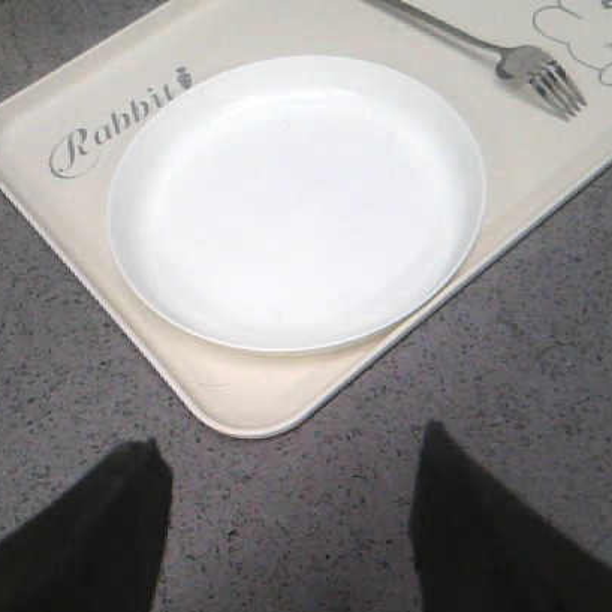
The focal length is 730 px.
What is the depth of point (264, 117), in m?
0.41
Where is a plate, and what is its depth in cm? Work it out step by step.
Position in the image: (295, 205)
Edge pixels: (108, 204), (484, 204)
Apparent size = 484 - 108 = 376 px
Actual size ≈ 18.3 cm
Depth = focal length · actual size / apparent size = 730 · 18.3 / 376 = 35.5 cm
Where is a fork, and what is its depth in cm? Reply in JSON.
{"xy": [524, 63], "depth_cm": 40.6}
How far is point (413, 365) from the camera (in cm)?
32.3
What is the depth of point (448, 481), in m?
0.10
